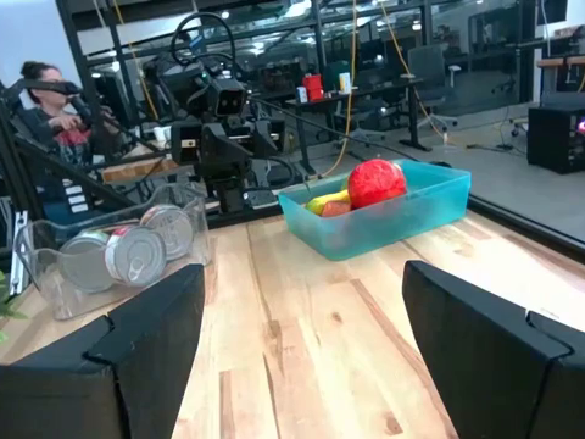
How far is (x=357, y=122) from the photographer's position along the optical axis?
5.04 meters

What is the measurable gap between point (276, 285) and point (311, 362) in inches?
6.19

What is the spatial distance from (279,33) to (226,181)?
445.3 centimetres

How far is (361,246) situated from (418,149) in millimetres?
4324

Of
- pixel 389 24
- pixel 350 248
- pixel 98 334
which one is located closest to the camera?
pixel 98 334

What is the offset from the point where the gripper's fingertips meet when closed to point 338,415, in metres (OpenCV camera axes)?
(0.029, 0.130, 0.191)

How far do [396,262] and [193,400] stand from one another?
300mm

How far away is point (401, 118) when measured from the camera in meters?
5.09

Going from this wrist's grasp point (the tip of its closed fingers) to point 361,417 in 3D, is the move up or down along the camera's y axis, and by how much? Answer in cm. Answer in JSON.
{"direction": "down", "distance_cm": 12.9}

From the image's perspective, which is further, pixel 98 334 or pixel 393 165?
pixel 393 165

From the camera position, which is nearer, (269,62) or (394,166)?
(394,166)

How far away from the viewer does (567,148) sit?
309.4cm

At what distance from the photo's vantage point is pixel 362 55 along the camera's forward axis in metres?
4.67

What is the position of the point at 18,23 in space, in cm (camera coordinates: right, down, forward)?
(-128.9, -92.2, 178.6)

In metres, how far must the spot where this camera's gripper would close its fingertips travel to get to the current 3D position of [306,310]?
0.34

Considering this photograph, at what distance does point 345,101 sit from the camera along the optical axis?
4.52m

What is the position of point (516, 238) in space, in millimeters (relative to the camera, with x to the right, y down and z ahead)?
(287, 24, 520)

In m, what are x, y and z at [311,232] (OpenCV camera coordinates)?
(0.027, 0.018, 0.574)

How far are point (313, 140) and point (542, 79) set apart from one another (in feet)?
7.98

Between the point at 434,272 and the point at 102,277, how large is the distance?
1.722 ft

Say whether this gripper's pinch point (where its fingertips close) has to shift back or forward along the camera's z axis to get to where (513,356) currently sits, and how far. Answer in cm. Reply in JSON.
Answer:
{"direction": "back", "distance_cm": 4.2}

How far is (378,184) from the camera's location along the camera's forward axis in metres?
0.54

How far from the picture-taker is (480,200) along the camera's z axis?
616 millimetres

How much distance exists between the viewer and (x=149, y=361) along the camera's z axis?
0.07m

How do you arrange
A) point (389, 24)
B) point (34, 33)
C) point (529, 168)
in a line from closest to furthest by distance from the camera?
point (34, 33) < point (529, 168) < point (389, 24)

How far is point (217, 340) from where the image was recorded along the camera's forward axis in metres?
0.41

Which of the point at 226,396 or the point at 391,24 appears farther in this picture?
the point at 391,24
